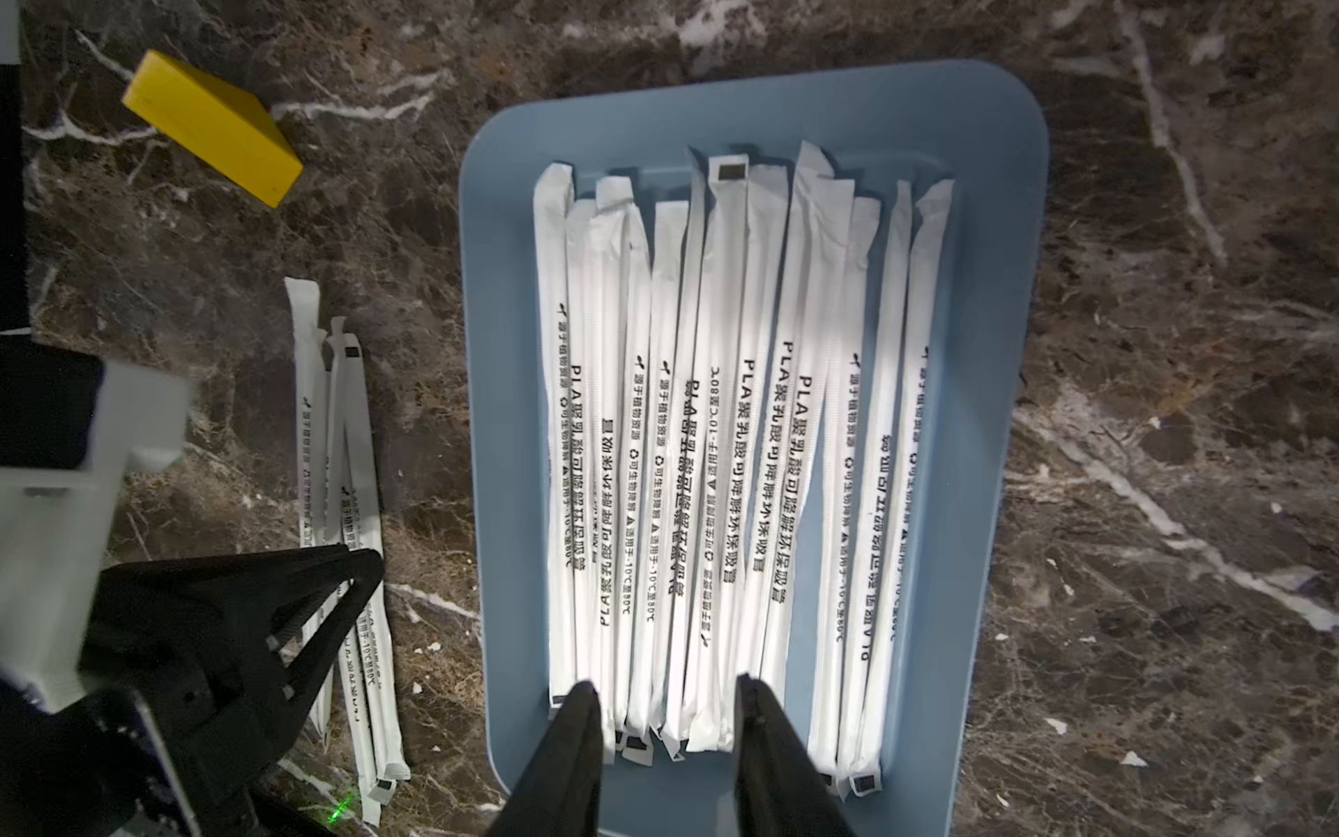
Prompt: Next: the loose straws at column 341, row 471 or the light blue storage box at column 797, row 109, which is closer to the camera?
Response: light blue storage box

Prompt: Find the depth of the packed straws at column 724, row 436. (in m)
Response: 0.192

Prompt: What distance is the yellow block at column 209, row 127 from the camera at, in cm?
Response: 21.2

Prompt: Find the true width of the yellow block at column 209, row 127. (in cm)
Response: 3.6

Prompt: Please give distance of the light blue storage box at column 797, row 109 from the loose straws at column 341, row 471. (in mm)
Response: 267

